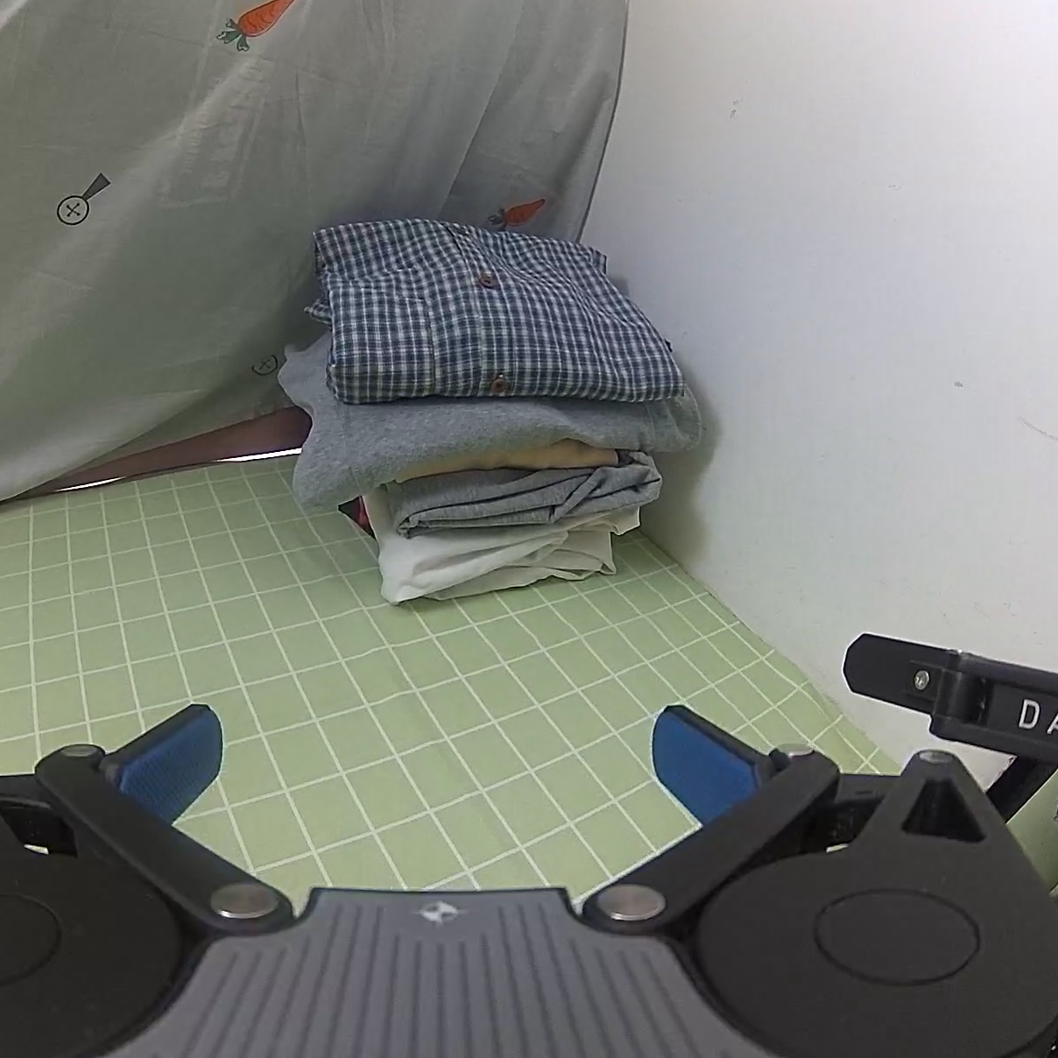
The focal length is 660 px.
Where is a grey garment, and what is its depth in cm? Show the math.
Pixel: (479, 498)
Opposite edges: (521, 470), (527, 524)
Size in pixels = sqrt((527 - 521)^2 + (524 - 470)^2) = 54 px
Real size ≈ 4.3 cm
Distance from the camera = focal length * real size / size in pixels = 660 * 4.3 / 54 = 52.6 cm
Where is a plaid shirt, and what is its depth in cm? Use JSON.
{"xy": [430, 308], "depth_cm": 47.1}
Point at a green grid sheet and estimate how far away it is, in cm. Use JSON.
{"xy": [460, 744], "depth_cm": 39.9}
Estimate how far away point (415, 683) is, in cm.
43.6
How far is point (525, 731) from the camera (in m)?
0.414
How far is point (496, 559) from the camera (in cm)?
52.0
